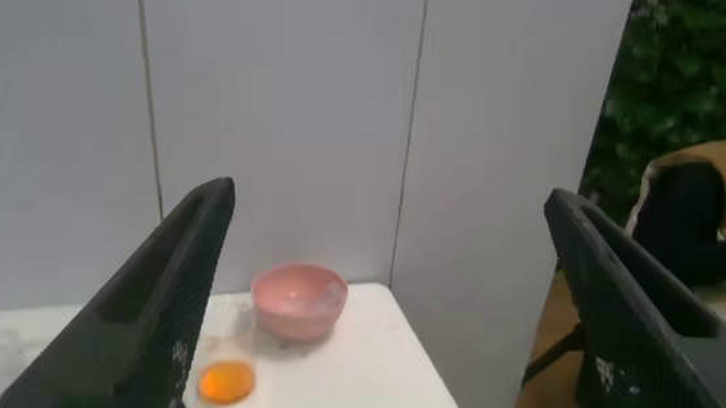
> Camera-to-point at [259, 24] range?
23.8 inches
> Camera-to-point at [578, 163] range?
33.3 inches
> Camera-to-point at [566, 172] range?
33.3 inches
